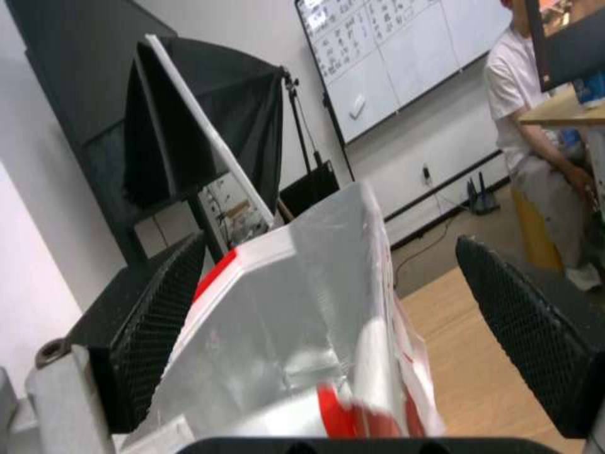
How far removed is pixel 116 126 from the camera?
86.7 centimetres

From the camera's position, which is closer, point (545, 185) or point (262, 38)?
point (545, 185)

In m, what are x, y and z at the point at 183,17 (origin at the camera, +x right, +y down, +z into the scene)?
(-0.964, -1.268, 2.421)

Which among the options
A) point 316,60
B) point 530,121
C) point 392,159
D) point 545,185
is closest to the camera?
point 530,121

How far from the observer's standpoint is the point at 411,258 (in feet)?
8.371

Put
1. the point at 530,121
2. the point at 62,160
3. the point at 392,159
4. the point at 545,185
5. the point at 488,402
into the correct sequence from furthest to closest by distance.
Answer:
the point at 392,159 → the point at 545,185 → the point at 530,121 → the point at 62,160 → the point at 488,402

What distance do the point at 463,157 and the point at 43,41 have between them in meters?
2.829

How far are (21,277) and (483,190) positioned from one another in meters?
2.994

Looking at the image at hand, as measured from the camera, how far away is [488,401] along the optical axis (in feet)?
1.337

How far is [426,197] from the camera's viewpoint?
2744 mm

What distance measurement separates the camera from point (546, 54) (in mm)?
907

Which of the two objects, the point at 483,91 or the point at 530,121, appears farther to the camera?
the point at 483,91

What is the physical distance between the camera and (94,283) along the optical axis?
797mm

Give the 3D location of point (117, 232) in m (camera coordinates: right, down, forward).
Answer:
(-0.493, 0.007, 0.805)

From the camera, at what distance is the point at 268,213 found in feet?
3.879

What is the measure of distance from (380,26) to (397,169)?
916 mm

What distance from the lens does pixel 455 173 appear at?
8.892 ft

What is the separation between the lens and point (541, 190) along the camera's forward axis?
55.00 inches

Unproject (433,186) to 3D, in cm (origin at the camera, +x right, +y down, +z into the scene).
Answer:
(116.2, -28.2, 273.7)

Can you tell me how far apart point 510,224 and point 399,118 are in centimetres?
105.7

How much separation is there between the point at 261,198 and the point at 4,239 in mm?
733

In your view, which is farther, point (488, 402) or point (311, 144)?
point (311, 144)

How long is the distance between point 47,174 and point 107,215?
18.9 cm
